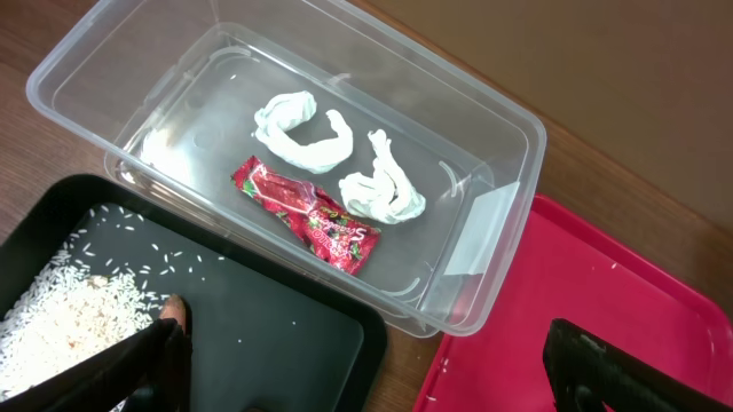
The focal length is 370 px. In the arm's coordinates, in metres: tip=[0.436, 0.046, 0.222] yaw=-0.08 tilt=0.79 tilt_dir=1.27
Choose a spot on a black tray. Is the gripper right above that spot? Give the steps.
Black tray: pixel (291, 339)
Where the gripper would land: (302, 329)
Gap right in the picture ~ -0.009 m
Gap up in the picture ~ -0.008 m
Picture right, in the arm's axes = (cos(yaw), sin(yaw)) = (cos(-0.08), sin(-0.08)) = (0.997, -0.080)
Picture up, in the arm's axes = (-sin(yaw), cos(yaw)) = (0.080, 0.997)
Move = gap right * picture right + gap up * picture up = -0.009 * (0.997, -0.080) + (-0.008) * (0.080, 0.997) = (-0.010, -0.007) m
Goal = tip + move = (0.436, 0.046) + (-0.010, -0.007) = (0.426, 0.039) m
Distance to move = sqrt((-0.010)**2 + (-0.007)**2) = 0.012 m
Lined up (within 0.02 m)? 0.012 < 0.02, so yes
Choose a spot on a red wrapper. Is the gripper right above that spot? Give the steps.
Red wrapper: pixel (337, 236)
Where the gripper would land: (302, 329)
Gap right in the picture ~ 0.023 m
Gap up in the picture ~ 0.077 m
Picture right, in the arm's axes = (cos(yaw), sin(yaw)) = (cos(-0.08), sin(-0.08)) = (0.997, -0.080)
Picture up, in the arm's axes = (-sin(yaw), cos(yaw)) = (0.080, 0.997)
Move = gap right * picture right + gap up * picture up = 0.023 * (0.997, -0.080) + 0.077 * (0.080, 0.997) = (0.029, 0.075) m
Goal = tip + move = (0.436, 0.046) + (0.029, 0.075) = (0.465, 0.121) m
Distance to move = sqrt(0.029**2 + 0.075**2) = 0.080 m
Lined up (within 0.02 m)? 0.080 >= 0.02, so no
